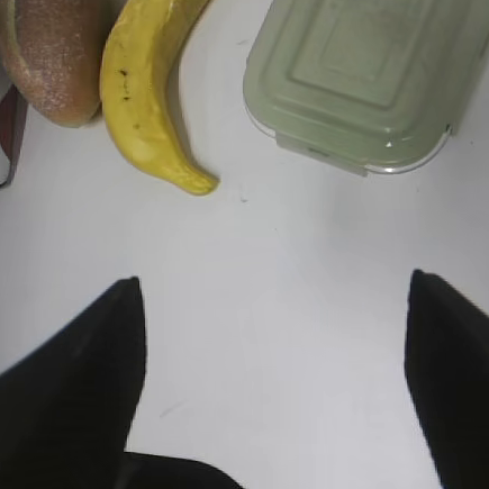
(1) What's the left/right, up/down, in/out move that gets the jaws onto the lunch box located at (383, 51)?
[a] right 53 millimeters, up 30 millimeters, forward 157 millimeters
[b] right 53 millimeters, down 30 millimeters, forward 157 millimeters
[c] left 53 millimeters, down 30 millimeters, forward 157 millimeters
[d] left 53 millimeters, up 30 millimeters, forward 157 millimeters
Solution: a
